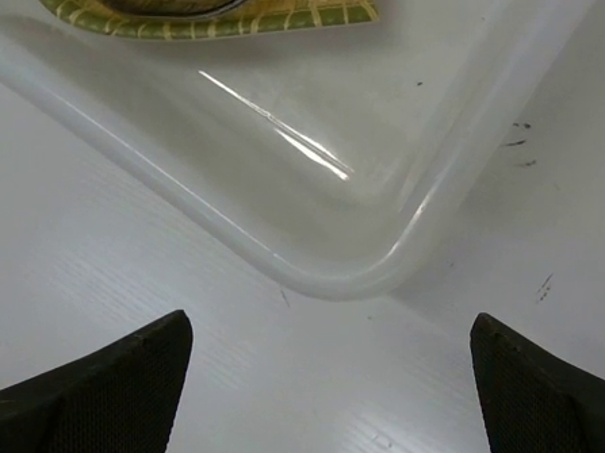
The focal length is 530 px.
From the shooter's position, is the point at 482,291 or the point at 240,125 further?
the point at 240,125

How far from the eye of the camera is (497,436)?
11.9 cm

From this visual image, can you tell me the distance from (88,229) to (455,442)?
0.908ft

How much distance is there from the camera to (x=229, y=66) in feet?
1.115

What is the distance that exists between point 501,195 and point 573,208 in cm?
4.2

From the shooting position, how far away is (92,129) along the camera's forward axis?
22.5 cm

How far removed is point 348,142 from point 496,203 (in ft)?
0.315

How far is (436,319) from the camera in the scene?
1.048ft

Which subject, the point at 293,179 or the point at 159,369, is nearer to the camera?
the point at 159,369

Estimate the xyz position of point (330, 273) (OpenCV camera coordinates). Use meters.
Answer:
(0.011, 0.018, 0.204)

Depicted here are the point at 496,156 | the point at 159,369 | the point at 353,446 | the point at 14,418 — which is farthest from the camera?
the point at 353,446

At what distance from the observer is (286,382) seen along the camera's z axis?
34.2 centimetres

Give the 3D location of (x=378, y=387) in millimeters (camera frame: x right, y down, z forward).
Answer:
(48, 102, 329)

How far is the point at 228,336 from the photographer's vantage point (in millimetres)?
349

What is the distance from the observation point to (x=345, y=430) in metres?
0.335

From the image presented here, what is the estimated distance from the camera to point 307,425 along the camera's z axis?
13.39 inches

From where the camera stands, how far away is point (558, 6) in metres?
0.296

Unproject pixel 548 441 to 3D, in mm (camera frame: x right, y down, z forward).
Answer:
(42, 36, 84)

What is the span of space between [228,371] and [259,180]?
0.414 ft

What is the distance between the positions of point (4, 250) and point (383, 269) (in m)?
0.296

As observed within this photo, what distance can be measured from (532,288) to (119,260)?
0.265 meters

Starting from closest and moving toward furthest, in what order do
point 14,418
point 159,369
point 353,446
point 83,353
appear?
point 14,418 → point 159,369 → point 353,446 → point 83,353

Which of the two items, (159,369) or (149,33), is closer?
(159,369)
